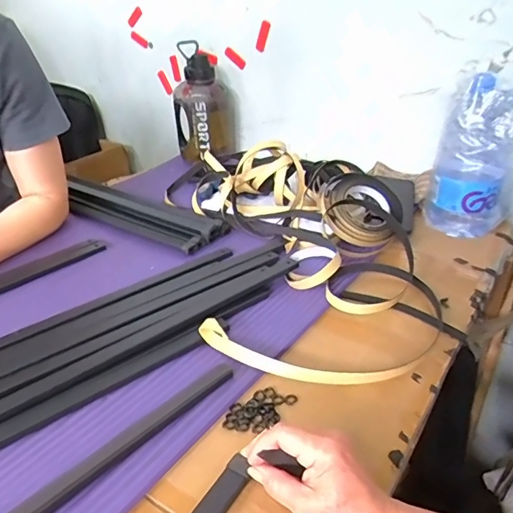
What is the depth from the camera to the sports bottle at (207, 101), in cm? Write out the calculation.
Edge pixels: (184, 40), (198, 160)
Real size across the line of sight ≈ 28.0 cm
Size in pixels = √((198 - 184)² + (160 - 40)²) = 121 px
Focal length ≈ 460 px
Distance = focal length · real size / size in pixels = 460 · 28.0 / 121 = 106.4 cm
